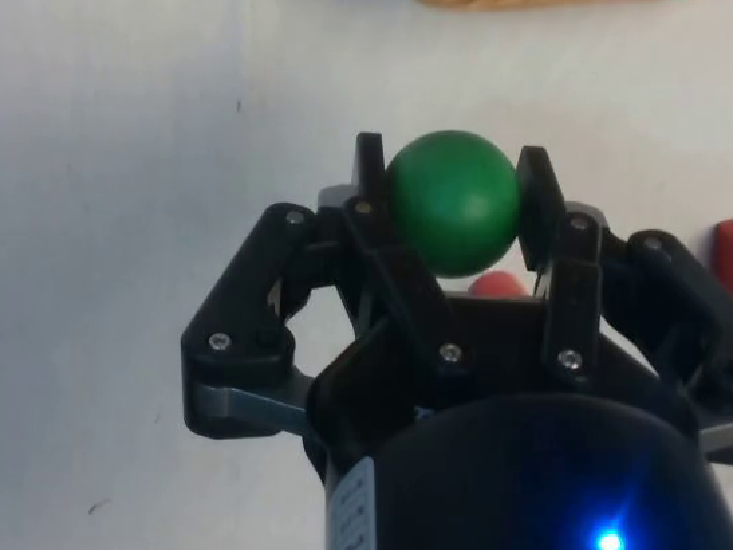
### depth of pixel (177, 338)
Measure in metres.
0.408

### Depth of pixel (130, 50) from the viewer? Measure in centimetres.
33.0

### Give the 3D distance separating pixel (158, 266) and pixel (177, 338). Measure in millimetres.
44

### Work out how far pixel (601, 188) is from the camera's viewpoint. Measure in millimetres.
416

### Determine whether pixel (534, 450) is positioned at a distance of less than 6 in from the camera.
yep

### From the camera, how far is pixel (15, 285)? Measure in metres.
0.373

